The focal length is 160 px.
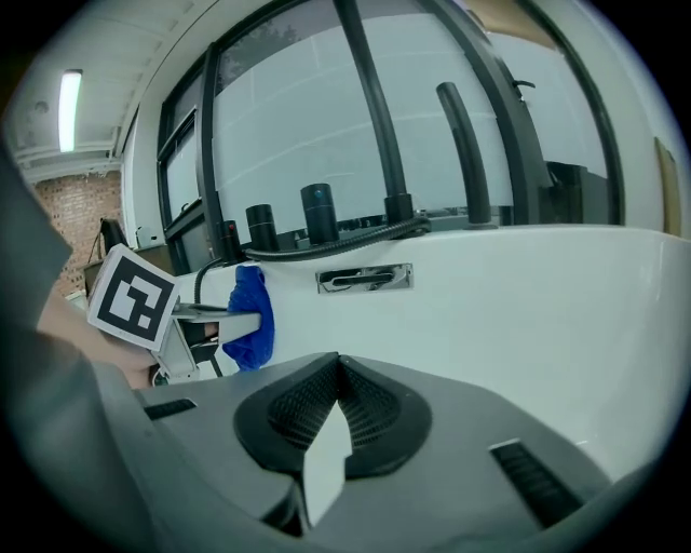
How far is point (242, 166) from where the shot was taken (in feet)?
2.33

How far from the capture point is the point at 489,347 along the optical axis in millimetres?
140

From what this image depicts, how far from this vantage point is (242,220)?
816 mm

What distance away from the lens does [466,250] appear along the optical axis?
5.60 inches

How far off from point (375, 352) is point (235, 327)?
0.17m

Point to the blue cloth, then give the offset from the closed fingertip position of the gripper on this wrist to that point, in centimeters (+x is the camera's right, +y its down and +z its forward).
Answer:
(254,287), offset (-11.9, -3.5, 10.2)

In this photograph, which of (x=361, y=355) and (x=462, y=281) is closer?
(x=462, y=281)

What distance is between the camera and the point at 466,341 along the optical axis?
0.15 meters

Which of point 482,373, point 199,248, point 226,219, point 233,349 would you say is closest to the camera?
point 482,373

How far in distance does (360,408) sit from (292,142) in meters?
0.91

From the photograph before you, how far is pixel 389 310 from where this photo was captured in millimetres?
172

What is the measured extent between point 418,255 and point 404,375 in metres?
0.12

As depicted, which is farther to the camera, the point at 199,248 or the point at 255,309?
the point at 199,248

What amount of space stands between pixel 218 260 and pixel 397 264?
0.33m

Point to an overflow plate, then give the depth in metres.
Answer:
(364, 279), 0.177 metres

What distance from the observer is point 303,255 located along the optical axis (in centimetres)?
17.1

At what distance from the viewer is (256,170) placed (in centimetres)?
69.7

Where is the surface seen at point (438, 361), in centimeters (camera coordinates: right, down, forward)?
(10.7, 9.9, 16.0)

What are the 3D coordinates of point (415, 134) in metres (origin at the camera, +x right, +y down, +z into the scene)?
(0.267, -0.538, 0.482)
